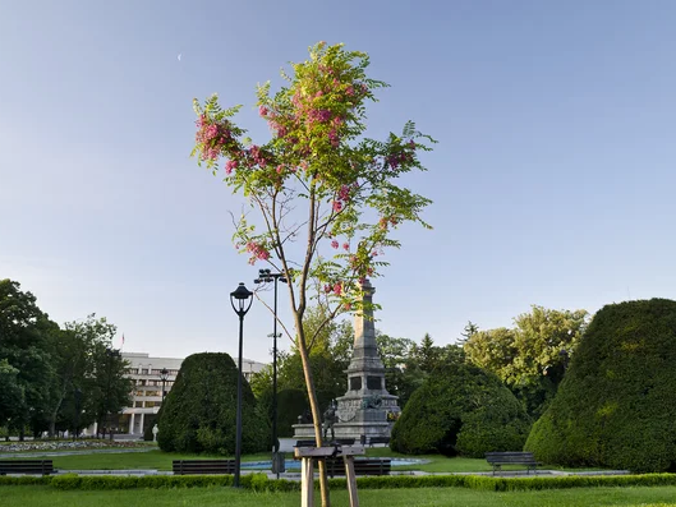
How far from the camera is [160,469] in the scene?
679 inches

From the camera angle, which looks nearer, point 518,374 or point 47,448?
point 47,448

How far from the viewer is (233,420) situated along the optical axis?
2199 cm

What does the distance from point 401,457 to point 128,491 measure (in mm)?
12300

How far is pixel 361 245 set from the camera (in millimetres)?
8911

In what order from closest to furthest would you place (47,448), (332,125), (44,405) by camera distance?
(332,125)
(47,448)
(44,405)

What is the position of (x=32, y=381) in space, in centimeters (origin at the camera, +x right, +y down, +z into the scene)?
(-2118, 885, 3839)

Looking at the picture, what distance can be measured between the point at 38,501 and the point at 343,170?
30.9 ft

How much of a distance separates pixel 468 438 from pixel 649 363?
797cm

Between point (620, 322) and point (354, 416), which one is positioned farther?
point (354, 416)

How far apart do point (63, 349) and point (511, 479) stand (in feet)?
160

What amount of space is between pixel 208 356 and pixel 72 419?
46990 millimetres

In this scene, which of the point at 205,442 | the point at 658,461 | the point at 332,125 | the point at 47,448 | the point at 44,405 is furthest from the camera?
the point at 44,405

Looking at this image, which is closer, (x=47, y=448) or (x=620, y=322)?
(x=620, y=322)

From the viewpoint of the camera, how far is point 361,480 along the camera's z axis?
13012mm

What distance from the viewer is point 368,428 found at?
115ft

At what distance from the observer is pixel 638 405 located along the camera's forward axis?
1458cm

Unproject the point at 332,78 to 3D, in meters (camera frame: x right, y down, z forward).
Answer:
(-0.08, -2.51, 8.05)

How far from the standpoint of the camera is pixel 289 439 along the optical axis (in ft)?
129

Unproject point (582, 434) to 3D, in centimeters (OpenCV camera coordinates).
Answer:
(654, 486, 1524)

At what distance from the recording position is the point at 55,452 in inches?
1148

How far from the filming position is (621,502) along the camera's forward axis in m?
10.0

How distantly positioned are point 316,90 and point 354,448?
15.9 feet
